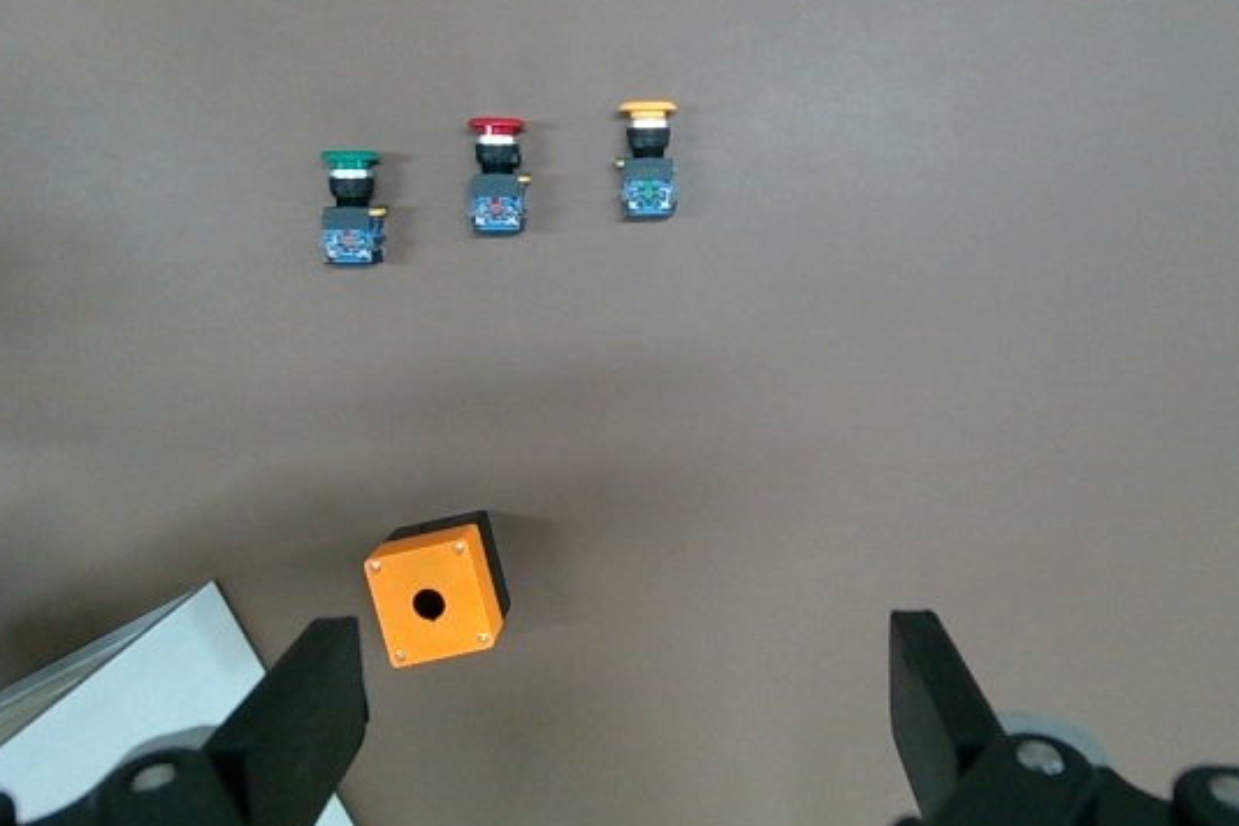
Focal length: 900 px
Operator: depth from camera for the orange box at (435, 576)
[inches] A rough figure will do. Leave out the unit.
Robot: 24
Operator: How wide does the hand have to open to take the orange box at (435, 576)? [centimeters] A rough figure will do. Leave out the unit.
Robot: 9
